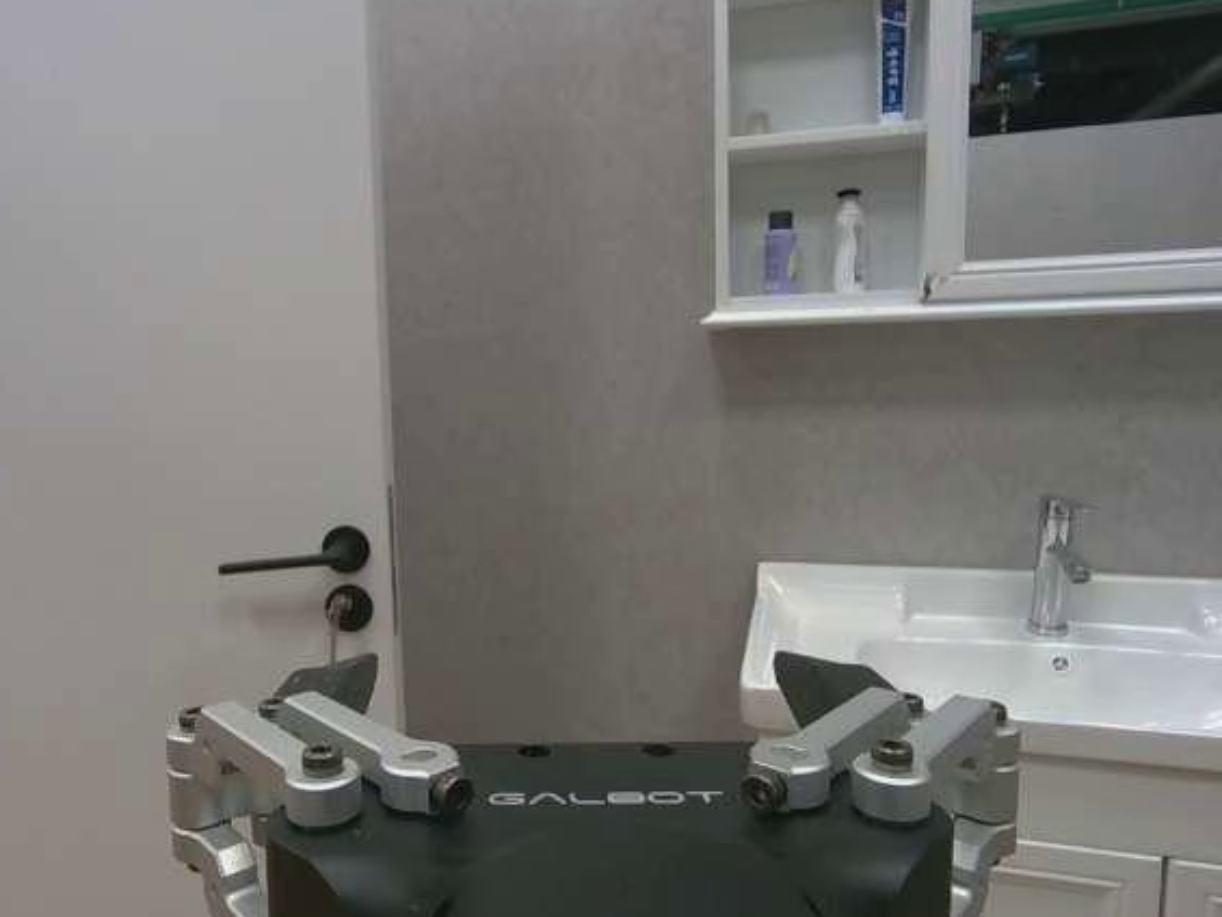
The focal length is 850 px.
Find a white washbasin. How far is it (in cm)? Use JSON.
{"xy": [1162, 641], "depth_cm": 106.8}
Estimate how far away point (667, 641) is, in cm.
125.0
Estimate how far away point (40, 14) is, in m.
0.72
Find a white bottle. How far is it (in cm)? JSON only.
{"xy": [848, 258], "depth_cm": 100.9}
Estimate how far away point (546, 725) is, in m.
1.30
